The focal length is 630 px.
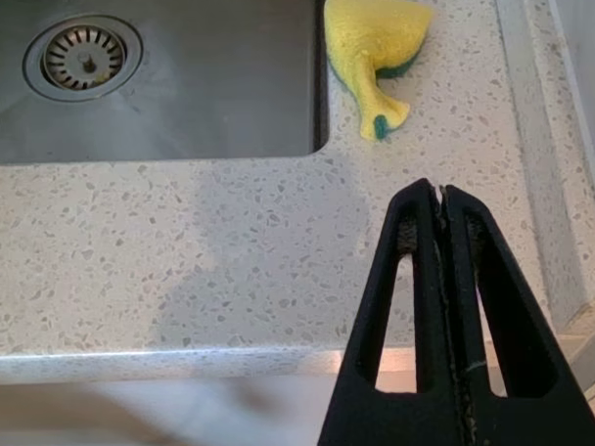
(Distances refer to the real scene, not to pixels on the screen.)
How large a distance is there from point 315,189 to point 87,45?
0.458 m

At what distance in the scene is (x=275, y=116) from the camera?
0.609 m

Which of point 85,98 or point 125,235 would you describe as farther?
point 85,98

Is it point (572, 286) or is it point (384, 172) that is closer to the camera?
point (572, 286)

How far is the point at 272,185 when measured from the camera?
313mm

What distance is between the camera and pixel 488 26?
1.136ft

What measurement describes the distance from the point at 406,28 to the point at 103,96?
0.399 m

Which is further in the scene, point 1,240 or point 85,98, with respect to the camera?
point 85,98

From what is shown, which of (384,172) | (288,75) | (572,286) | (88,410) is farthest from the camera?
(288,75)

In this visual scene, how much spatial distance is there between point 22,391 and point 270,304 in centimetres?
15.3

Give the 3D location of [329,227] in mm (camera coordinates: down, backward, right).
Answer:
(2, -298, 16)

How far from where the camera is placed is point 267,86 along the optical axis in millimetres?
628

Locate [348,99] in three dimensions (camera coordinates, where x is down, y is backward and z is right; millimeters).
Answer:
(-66, -334, 28)

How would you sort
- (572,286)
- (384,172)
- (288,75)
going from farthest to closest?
(288,75)
(384,172)
(572,286)

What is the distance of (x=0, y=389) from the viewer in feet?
1.132

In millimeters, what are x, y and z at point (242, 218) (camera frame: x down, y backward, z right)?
(-2, -309, -25)

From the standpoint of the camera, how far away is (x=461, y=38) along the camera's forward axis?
0.345 metres

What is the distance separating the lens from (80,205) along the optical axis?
1.095 feet

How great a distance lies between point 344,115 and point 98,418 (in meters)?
0.244

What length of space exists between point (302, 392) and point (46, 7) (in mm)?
543

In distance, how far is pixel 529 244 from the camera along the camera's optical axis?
0.282m

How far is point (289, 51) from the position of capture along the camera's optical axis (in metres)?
0.647

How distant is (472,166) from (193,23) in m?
0.455
